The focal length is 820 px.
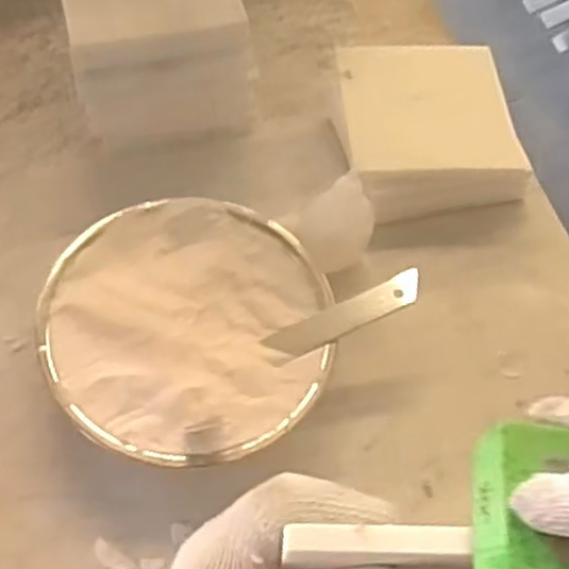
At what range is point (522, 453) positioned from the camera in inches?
12.09

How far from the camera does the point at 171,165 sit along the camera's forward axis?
52.9 cm

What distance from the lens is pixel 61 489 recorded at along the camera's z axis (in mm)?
410

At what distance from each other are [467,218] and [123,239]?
0.701 feet

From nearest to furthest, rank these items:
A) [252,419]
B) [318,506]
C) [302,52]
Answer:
[318,506] < [252,419] < [302,52]

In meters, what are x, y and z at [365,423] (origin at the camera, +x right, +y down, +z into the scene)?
(0.040, 0.071, 0.427)

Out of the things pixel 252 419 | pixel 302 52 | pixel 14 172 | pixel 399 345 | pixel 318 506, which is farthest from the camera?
pixel 302 52

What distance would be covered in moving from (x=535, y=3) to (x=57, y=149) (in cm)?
140.3

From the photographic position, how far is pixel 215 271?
0.438 m

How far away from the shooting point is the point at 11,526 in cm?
40.1

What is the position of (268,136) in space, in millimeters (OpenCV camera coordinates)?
(-11, -98, 540)

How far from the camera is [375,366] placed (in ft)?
1.424

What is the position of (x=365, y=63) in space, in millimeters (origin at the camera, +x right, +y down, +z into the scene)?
(50, -139, 517)

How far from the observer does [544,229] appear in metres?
0.526

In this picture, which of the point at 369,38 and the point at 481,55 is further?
the point at 369,38

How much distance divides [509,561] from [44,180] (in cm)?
36.4

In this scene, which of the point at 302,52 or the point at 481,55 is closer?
the point at 481,55

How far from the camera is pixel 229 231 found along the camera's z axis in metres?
0.450

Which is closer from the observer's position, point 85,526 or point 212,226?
point 85,526

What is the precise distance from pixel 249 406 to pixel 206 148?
0.679 feet

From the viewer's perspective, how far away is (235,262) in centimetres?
44.4

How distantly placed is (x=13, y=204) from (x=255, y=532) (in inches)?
11.18

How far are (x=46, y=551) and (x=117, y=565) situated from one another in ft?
0.119
